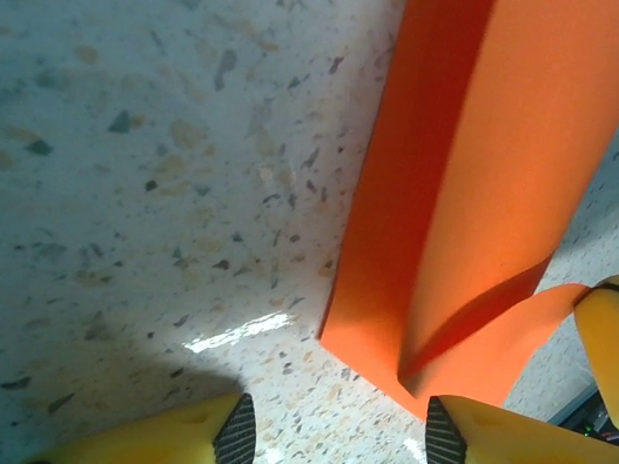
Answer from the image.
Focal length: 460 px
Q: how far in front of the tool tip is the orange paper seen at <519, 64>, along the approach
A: 23 mm
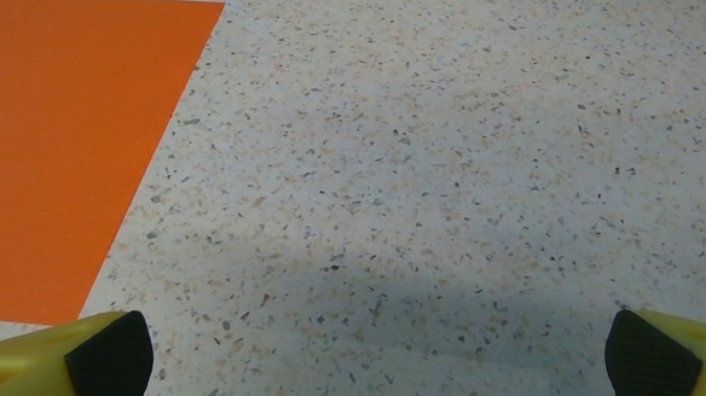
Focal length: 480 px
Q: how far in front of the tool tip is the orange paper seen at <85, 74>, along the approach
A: 171 mm
